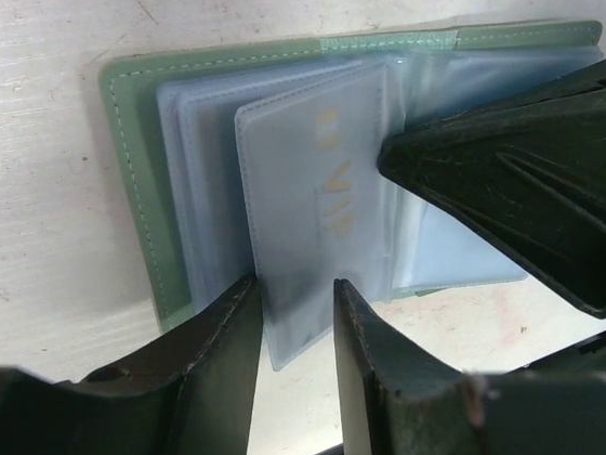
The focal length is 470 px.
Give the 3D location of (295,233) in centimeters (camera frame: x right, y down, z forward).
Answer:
(-0.2, 0.2, 14.7)

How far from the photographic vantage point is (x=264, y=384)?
19.9 centimetres

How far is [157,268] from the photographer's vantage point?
5.84 inches

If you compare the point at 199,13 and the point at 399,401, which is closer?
the point at 399,401

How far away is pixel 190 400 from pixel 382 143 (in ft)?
0.349

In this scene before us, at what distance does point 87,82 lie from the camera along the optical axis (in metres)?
0.114

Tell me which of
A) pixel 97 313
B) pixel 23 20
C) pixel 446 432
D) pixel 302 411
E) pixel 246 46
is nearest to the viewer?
pixel 446 432

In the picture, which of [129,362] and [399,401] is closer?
[399,401]

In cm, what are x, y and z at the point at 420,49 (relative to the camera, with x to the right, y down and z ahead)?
(3.6, -5.4, 14.2)

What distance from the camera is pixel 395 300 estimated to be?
0.665ft

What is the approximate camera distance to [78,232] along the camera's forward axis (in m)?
0.133

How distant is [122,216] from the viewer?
13.5 cm

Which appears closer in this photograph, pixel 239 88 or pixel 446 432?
pixel 446 432

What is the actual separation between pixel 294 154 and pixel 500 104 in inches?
2.47

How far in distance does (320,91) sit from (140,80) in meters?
0.047

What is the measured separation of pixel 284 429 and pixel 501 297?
126 millimetres

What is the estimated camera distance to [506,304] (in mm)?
241

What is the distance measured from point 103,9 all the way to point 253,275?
0.082 meters

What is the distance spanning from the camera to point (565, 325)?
0.279m

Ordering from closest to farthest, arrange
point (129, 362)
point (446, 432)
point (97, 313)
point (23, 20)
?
point (446, 432)
point (129, 362)
point (23, 20)
point (97, 313)

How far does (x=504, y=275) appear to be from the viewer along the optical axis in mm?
212

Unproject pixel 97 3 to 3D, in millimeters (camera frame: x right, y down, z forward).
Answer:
(-46, -51, 107)
